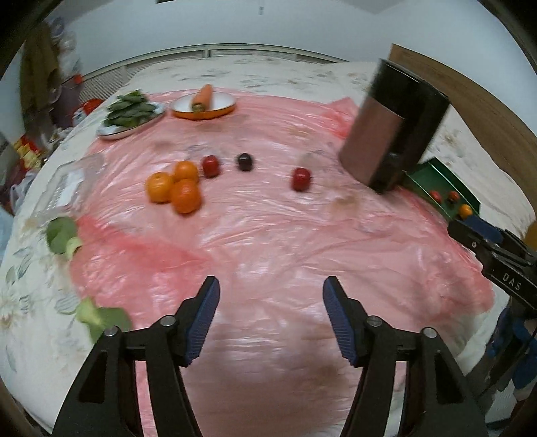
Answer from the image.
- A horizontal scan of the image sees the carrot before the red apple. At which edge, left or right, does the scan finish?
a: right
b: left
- a
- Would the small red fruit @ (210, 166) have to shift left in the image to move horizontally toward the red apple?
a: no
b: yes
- a
